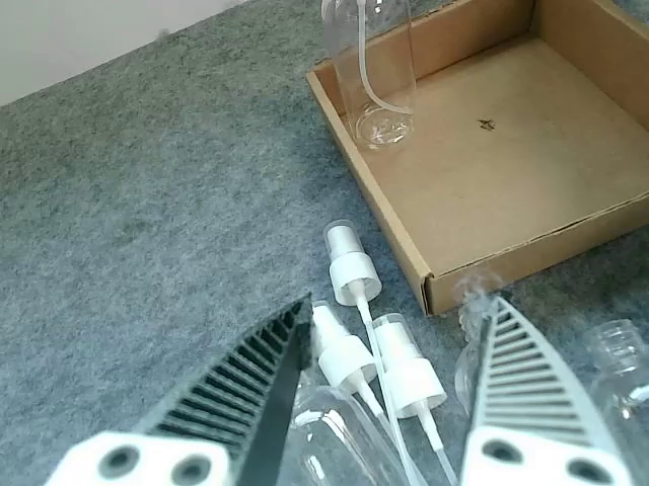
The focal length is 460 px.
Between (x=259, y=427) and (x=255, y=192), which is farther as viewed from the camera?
(x=255, y=192)

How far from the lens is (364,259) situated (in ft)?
0.721

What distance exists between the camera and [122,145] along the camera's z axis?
33.7cm

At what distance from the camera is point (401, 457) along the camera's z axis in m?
0.182

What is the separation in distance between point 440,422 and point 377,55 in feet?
0.575

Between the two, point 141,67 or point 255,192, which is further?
point 141,67

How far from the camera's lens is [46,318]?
272 mm

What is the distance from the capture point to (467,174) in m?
0.250

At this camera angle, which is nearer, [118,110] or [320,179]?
[320,179]

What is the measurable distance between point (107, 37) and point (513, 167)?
1.128 ft

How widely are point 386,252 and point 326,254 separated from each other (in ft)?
0.108

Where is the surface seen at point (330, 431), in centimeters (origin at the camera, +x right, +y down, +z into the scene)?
(0.3, 8.3, 20.1)

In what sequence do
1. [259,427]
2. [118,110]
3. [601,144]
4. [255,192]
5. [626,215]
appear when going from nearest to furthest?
[259,427] → [626,215] → [601,144] → [255,192] → [118,110]

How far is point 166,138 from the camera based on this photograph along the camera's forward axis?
32.9 cm

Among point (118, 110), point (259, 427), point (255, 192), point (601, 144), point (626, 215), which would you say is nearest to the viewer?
point (259, 427)

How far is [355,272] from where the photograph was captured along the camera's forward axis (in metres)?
0.214

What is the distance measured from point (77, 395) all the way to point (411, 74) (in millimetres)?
249

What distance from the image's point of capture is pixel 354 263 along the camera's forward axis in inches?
8.55

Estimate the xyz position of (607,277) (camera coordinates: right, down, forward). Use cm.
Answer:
(12.7, 1.6, 20.6)

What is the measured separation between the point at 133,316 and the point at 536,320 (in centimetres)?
20.9

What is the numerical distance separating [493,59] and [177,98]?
22.6cm

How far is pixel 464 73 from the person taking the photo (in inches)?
11.32

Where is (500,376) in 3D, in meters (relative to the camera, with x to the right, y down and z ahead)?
(0.036, 0.027, 0.093)
